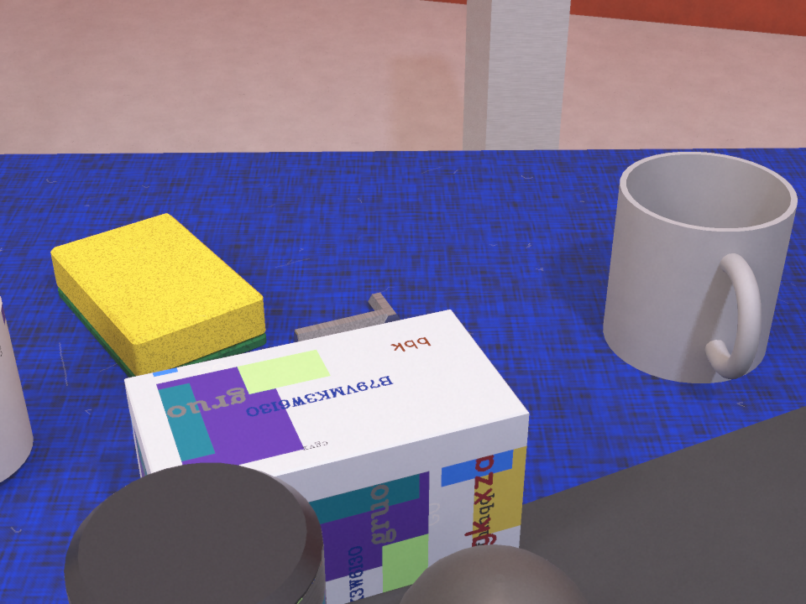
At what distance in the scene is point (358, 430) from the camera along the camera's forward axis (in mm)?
403

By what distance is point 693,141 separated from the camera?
8.352 ft

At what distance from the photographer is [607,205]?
70.5 cm

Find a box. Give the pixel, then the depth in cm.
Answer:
[358, 440], 39.8 cm

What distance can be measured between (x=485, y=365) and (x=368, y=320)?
158 mm

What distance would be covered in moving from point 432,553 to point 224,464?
143 mm

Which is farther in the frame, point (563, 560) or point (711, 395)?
point (711, 395)

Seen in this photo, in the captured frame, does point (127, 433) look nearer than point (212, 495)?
No

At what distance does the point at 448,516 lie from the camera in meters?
0.425

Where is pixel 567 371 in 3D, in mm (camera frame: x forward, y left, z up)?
(559, -82, -34)

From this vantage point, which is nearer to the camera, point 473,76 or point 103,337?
point 103,337

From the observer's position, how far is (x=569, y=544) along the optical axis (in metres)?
0.457

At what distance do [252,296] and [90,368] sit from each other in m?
0.088

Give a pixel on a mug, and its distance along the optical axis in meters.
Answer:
(696, 266), 0.516 meters

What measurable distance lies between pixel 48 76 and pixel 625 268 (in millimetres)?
2594

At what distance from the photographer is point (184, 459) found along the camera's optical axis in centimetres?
39.0

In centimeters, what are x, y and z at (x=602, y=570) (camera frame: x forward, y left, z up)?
(44.5, -7.8, -10.6)

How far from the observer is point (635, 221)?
0.527 metres

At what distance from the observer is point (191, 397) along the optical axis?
1.375 feet
